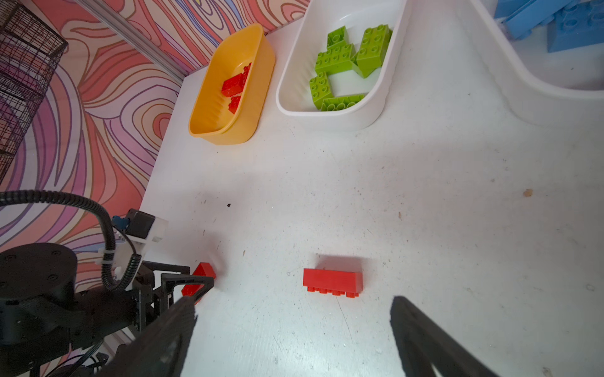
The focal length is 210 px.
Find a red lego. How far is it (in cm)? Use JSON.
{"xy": [336, 283], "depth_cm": 23.6}
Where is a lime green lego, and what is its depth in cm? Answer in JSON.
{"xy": [334, 62], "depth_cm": 34.7}
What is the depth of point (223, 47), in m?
0.500
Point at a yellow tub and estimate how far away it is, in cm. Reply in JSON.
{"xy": [240, 55], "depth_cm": 51.7}
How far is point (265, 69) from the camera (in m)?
0.434
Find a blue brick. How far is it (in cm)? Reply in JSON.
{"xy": [535, 13], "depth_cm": 20.6}
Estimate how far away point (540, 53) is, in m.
0.222
